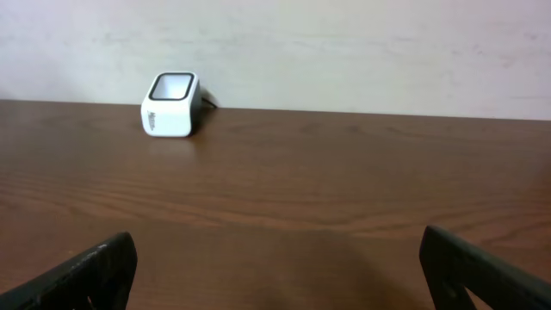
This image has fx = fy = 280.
If I'm looking through this camera, how far away is the spot at pixel (456, 21) (centimetres)? Format: JSON
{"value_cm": 49.2}

If I'm looking through this camera, how far away is the spot at pixel (275, 175) (centimetres)? Format: JSON
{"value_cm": 40.5}

If I'm looking through this camera, how far away is the spot at pixel (117, 117) (centimetres)? Format: JSON
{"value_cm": 58.1}

If I'm looking through this camera, how far away is the spot at pixel (87, 109) (centimetres)? Format: JSON
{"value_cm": 61.9}

If I'm looking through this camera, how far away is the spot at pixel (124, 101) (centimetres)? Format: JSON
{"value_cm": 64.6}

If I'm looking through this camera, how far away is the spot at pixel (223, 67) (centimetres)? Format: JSON
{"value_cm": 58.0}

Estimate the distance from the camera to the spot at pixel (276, 50). Use centimetres. Format: JSON
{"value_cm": 55.1}

The spot at pixel (275, 175) is how far from the spot at pixel (276, 50) (centimetres)? Format: JSON
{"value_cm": 27.7}

